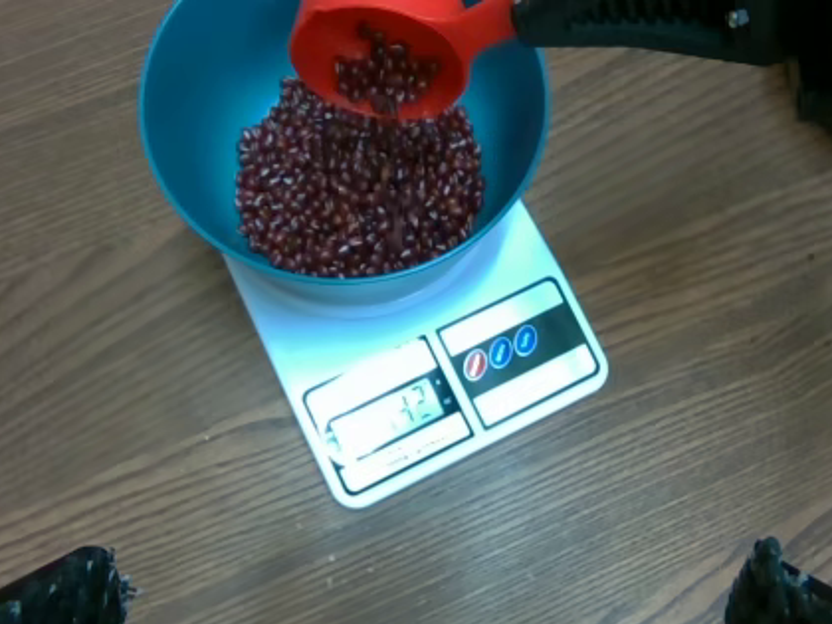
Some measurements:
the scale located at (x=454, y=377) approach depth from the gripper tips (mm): 212
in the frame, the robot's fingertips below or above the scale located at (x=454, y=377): below
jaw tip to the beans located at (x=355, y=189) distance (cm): 24
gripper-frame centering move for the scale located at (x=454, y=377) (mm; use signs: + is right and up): 9, -77
